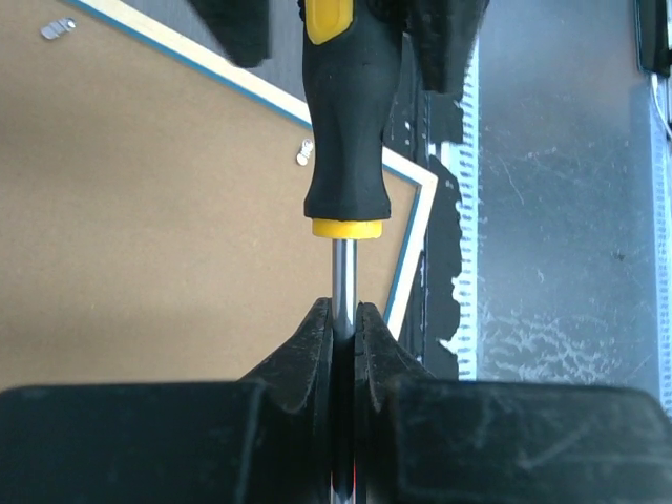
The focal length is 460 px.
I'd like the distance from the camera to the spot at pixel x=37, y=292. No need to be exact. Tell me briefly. Maybe 280 millimetres.
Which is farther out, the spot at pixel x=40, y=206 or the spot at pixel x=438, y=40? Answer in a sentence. The spot at pixel x=40, y=206 lies farther out.
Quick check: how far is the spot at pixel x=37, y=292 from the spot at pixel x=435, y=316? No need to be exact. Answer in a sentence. It comes to 316 millimetres.
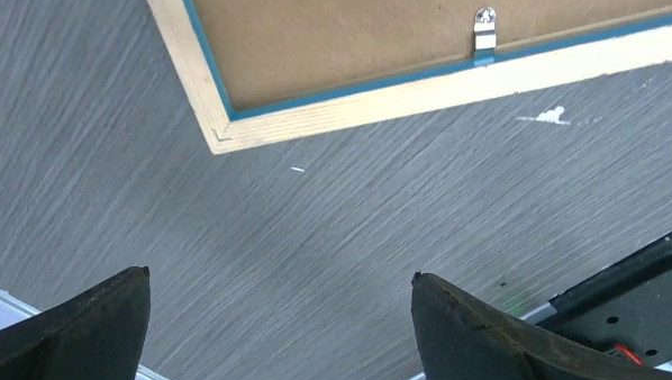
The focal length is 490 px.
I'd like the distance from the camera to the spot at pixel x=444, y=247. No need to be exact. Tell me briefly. Maybe 279 millimetres.
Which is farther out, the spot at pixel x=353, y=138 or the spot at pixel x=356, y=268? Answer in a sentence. The spot at pixel x=356, y=268 lies farther out.
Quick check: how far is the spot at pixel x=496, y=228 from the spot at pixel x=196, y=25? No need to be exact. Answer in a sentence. It comes to 183 millimetres.
